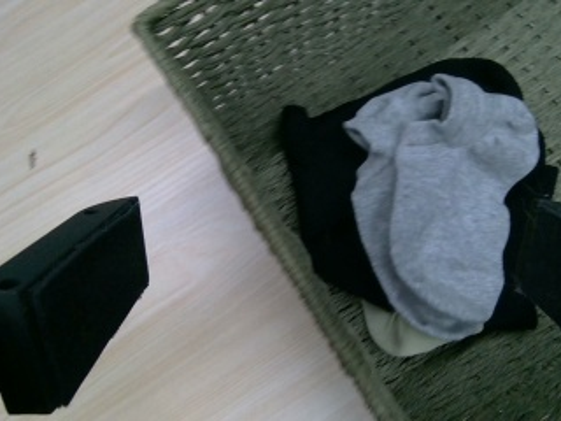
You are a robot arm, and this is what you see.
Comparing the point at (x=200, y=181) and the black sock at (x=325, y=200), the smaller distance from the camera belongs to the black sock at (x=325, y=200).
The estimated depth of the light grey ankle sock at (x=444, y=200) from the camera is 20.9 cm.
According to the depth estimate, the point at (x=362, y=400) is 24.0 cm from the camera.
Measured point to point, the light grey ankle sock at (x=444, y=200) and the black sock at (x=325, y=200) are 7.0 cm apart.
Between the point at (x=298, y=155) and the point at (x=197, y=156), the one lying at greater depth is the point at (x=197, y=156).
